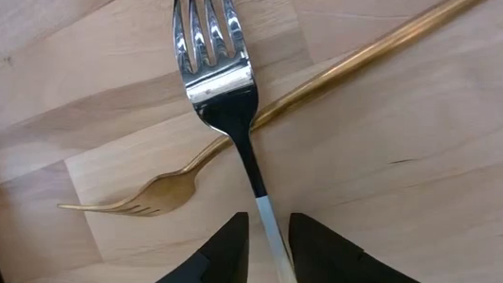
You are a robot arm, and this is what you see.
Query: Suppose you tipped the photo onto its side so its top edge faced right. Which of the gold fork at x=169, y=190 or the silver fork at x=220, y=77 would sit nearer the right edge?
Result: the silver fork
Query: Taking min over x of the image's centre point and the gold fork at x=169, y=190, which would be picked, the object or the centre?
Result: the object
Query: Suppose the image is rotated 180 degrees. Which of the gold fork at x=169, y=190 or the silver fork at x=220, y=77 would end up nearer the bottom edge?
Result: the silver fork
